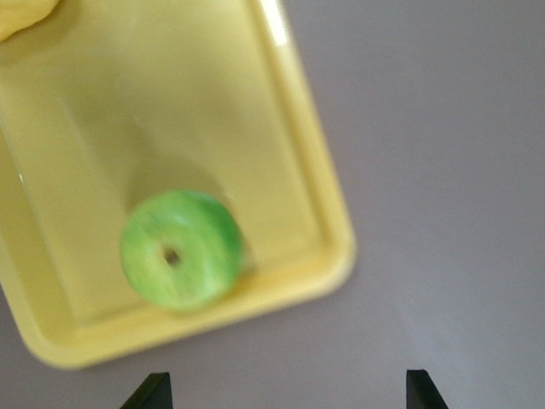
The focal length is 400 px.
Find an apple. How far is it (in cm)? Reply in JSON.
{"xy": [181, 241], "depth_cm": 25.2}
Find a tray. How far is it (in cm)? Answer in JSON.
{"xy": [146, 90], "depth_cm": 30.6}
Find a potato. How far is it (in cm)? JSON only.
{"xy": [14, 7], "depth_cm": 27.7}
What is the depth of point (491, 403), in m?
0.32
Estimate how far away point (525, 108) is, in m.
0.30
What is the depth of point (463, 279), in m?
0.31
